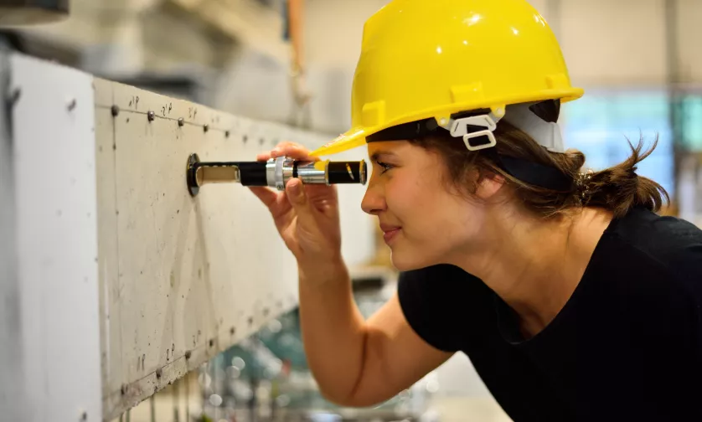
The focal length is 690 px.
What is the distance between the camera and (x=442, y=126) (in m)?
0.99

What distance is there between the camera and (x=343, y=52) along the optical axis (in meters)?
5.11

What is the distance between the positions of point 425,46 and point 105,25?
274 cm

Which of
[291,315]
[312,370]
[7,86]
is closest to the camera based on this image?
[7,86]

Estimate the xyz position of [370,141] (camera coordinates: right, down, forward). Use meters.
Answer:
(0.03, -0.11, 1.07)

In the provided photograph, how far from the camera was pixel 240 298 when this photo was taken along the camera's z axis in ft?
3.93

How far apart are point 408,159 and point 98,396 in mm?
544

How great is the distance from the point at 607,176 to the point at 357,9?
14.2 feet

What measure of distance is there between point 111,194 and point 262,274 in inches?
25.3

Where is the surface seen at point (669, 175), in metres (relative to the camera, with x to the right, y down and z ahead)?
(2.31, -0.26, 4.99)

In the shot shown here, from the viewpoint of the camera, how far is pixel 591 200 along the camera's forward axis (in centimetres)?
109

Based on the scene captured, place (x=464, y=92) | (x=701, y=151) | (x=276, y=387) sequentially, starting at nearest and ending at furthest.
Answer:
1. (x=464, y=92)
2. (x=276, y=387)
3. (x=701, y=151)

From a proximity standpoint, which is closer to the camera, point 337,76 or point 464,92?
point 464,92

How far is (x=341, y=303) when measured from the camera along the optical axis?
1326mm

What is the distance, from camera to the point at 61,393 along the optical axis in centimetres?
67

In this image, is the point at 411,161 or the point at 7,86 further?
the point at 411,161

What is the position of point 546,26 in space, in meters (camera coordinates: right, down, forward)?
(0.31, -0.29, 1.08)

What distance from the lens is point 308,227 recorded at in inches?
48.0

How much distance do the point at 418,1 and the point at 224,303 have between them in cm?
57

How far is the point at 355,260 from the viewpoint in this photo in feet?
7.73

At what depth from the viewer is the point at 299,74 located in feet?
7.73

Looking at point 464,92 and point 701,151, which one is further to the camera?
point 701,151

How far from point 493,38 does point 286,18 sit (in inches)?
45.7
